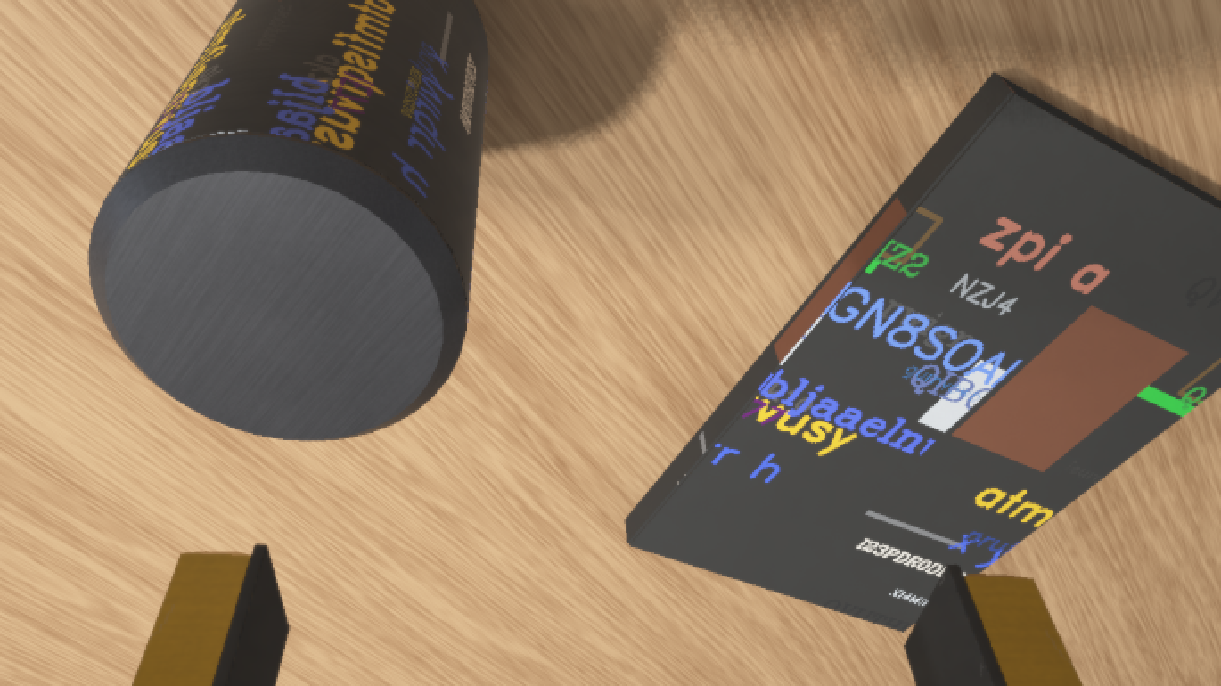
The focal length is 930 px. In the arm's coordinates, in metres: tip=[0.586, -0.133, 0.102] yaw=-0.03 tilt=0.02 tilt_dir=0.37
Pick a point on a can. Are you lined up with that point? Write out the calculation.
Can: at (303, 218)
Spot straight below the gripper: (565, 39)
Error right in the picture ≈ -0.046 m
Error up in the picture ≈ 0.017 m (measured parallel to the ground, though from here the point appears below the landing spot)
Picture right, in the arm's axes = (cos(yaw), sin(yaw)) = (cos(-0.03), sin(-0.03)) = (1.000, -0.030)
Picture up, in the arm's axes = (-sin(yaw), cos(yaw)) = (0.030, 1.000)
Move = error right · picture right + error up · picture up = -0.046 · (1.000, -0.030) + 0.017 · (0.030, 1.000) = (-0.045, 0.018) m
Target = tip + move = (0.586, -0.133) + (-0.045, 0.018) = (0.541, -0.115) m
Length of the move = √((-0.045)² + 0.018²) = 0.048 m
Lined up (within 0.02 m)? 0.048 ≥ 0.02, so no
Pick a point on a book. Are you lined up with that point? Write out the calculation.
Book: at (972, 366)
Spot straight below the gripper: (565, 39)
Error right in the picture ≈ 0.141 m
Error up in the picture ≈ -0.098 m
Picture right, in the arm's axes = (cos(yaw), sin(yaw)) = (cos(-0.03), sin(-0.03)) = (1.000, -0.030)
Picture up, in the arm's axes = (-sin(yaw), cos(yaw)) = (0.030, 1.000)
Move = error right · picture right + error up · picture up = 0.141 · (1.000, -0.030) + (-0.098) · (0.030, 1.000) = (0.138, -0.102) m
Target = tip + move = (0.586, -0.133) + (0.138, -0.102) = (0.724, -0.235) m
Length of the move = √(0.138² + (-0.102)²) = 0.172 m
Lined up (within 0.02 m)? 0.172 ≥ 0.02, so no
